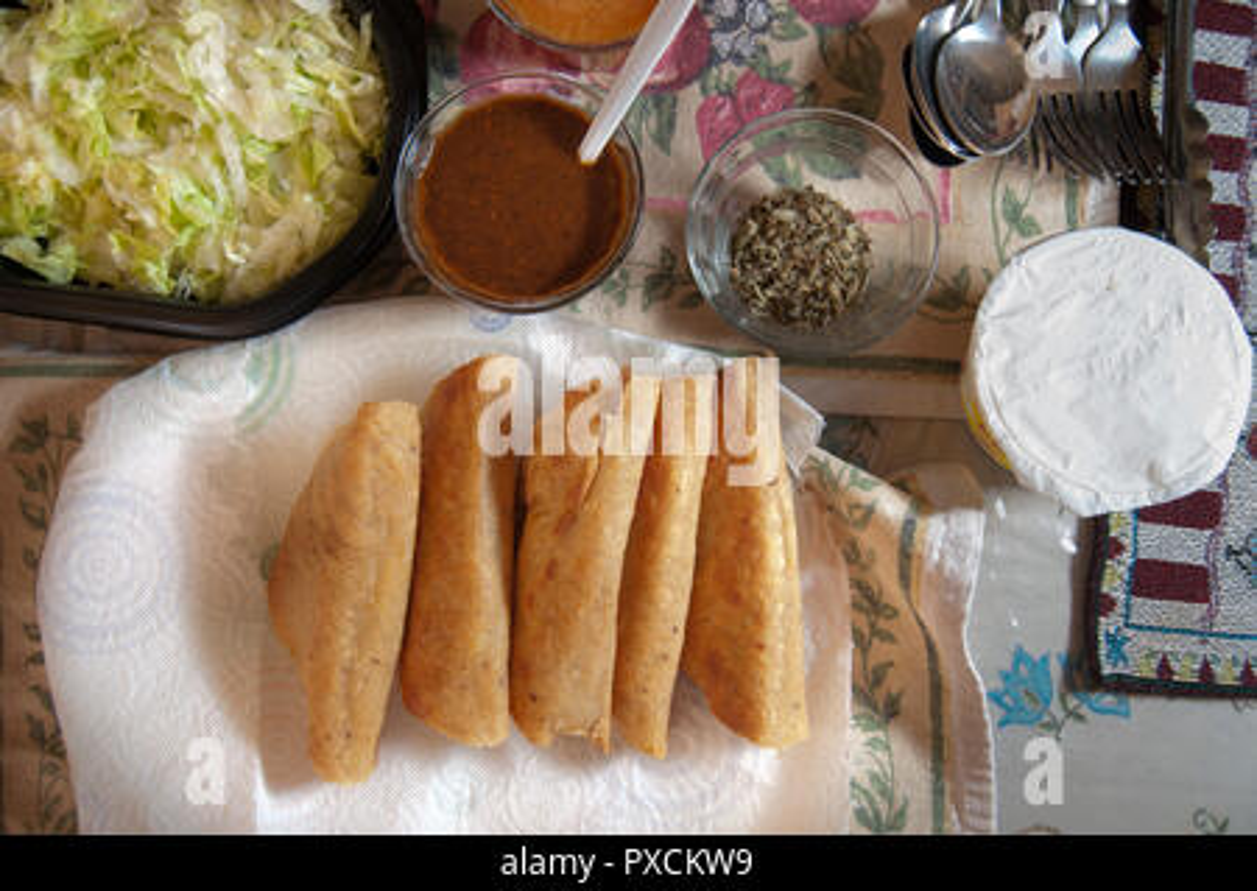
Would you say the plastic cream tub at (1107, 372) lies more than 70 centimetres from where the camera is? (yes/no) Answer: no
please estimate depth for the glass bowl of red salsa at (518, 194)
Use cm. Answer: 44.6 centimetres
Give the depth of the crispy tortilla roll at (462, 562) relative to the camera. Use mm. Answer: 431 millimetres
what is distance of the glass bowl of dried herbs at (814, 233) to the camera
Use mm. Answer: 467 millimetres
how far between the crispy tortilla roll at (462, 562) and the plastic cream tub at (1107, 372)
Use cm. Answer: 24.3 centimetres
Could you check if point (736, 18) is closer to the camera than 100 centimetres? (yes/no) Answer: yes
